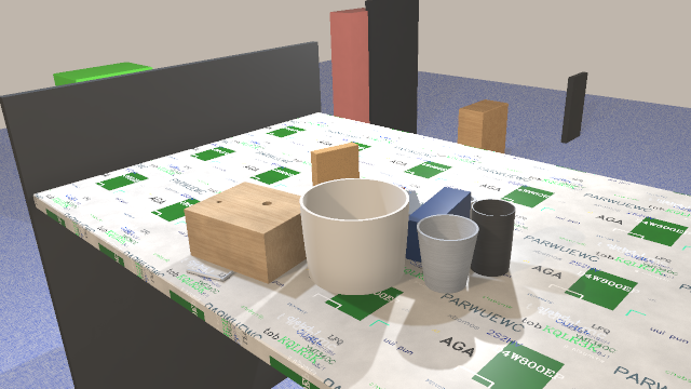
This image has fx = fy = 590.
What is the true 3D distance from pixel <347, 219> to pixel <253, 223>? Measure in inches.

6.1

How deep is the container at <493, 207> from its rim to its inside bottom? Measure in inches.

3.5

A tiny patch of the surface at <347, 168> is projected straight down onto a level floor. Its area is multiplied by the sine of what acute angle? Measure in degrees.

0

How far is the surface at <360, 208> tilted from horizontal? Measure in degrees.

87

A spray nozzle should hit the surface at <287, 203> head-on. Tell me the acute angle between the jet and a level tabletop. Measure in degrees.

90

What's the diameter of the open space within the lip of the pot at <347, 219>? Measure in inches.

5.6

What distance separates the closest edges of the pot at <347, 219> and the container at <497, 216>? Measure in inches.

3.4

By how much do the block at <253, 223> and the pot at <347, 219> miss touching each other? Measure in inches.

0.3

